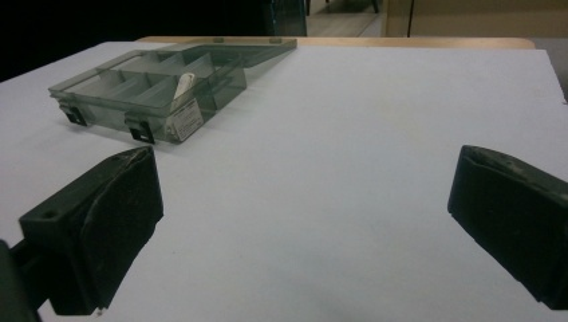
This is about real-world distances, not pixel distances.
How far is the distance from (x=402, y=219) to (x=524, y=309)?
6.7 cm

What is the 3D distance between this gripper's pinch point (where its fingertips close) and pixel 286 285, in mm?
76

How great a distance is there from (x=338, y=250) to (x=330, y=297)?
2.8 cm

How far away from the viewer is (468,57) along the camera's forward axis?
334 mm

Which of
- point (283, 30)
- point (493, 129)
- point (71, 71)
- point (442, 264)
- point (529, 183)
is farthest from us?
point (283, 30)

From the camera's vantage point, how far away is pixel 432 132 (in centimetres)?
23.9

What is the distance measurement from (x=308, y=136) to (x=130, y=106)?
0.554 feet

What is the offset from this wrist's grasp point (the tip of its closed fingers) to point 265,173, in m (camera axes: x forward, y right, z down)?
(0.120, -0.023, 0.004)

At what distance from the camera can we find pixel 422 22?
51.87 inches

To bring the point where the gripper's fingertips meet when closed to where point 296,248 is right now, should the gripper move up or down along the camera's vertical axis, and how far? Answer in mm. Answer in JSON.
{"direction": "down", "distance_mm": 46}

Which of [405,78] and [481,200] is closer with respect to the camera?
[481,200]

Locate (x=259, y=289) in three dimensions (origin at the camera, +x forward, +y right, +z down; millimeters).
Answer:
(158, -13, 70)

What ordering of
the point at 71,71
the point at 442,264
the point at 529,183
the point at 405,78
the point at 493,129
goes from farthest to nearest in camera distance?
the point at 71,71
the point at 405,78
the point at 493,129
the point at 442,264
the point at 529,183

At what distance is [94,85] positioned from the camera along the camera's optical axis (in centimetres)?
33.8

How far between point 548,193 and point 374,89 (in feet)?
0.881

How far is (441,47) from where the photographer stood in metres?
0.403

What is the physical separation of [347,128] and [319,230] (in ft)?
0.375

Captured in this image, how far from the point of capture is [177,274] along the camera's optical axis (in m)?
0.173

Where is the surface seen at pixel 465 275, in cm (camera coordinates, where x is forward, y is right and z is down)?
(14.7, 9.2, 5.8)

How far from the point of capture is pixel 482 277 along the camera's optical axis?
0.145m

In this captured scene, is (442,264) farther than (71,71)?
No

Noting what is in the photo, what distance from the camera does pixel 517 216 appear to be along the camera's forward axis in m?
0.068

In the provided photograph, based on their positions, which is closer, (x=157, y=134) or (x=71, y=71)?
(x=157, y=134)

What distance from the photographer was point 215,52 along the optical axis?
0.357m

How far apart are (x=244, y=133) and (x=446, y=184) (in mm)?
177

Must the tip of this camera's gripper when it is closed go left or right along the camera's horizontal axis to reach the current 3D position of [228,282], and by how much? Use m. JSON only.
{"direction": "left", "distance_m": 0.040}

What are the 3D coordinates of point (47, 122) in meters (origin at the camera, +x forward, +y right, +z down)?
(0.367, -0.300, -0.048)
